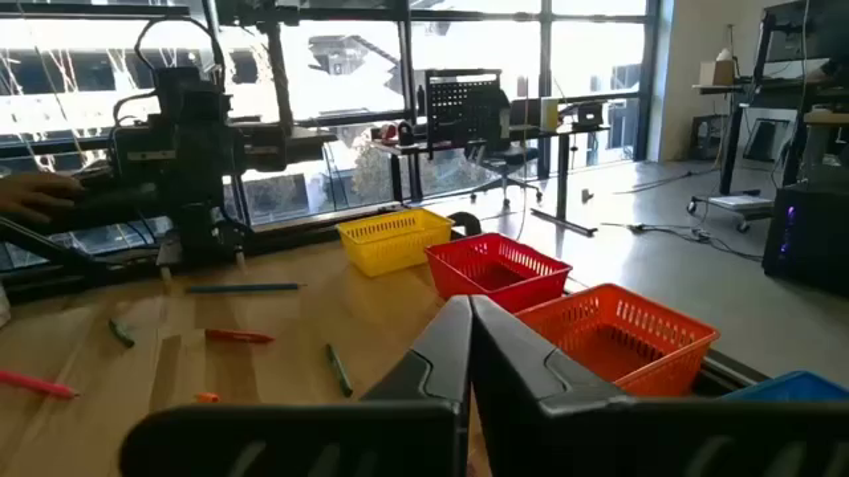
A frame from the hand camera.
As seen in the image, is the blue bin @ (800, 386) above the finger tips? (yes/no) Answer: No.
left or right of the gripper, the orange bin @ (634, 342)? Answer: Right, no doubt.
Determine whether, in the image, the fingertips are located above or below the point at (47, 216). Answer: The fingertips appear below the point at (47, 216) in the image.
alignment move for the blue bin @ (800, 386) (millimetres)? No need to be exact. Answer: Approximately 252 millimeters right and 149 millimeters down.
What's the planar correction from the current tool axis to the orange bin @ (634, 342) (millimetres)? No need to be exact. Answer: Shift 173 millimeters right and 170 millimeters down.
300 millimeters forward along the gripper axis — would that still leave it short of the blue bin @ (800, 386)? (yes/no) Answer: no
